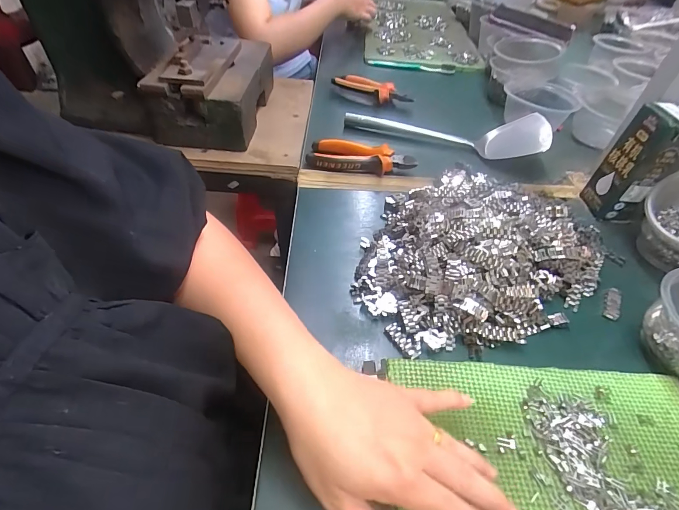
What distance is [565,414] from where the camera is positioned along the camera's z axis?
0.286 m

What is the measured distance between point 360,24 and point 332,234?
31.34 inches

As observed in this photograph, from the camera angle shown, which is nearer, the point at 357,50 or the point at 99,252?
the point at 99,252

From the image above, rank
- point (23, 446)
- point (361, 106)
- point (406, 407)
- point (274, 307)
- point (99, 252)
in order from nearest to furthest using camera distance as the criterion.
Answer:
point (23, 446) → point (99, 252) → point (406, 407) → point (274, 307) → point (361, 106)

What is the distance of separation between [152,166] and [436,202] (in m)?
0.311

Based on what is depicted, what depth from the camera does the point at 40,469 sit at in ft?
0.453

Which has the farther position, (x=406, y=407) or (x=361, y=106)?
(x=361, y=106)

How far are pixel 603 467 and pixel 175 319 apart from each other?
1.061ft

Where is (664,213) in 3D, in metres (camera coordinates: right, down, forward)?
(0.392, -0.050, 0.431)

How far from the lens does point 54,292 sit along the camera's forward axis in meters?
0.170

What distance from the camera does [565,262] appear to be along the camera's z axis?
38.4 cm

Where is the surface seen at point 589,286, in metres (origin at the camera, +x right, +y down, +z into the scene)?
(0.272, 0.034, 0.388)

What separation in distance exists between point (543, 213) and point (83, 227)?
443 mm

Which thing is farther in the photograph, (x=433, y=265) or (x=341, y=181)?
(x=341, y=181)

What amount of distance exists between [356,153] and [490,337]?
30.8 cm

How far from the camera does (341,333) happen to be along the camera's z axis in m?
0.338

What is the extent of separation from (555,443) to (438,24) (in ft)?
3.558

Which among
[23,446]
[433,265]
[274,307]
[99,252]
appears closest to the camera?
[23,446]

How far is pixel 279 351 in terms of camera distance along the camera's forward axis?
24.3 centimetres

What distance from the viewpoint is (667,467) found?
269 mm

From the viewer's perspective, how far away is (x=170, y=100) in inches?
19.48

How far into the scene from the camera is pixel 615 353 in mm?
345

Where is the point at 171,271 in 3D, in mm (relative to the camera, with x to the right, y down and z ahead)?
(-116, 11, 247)
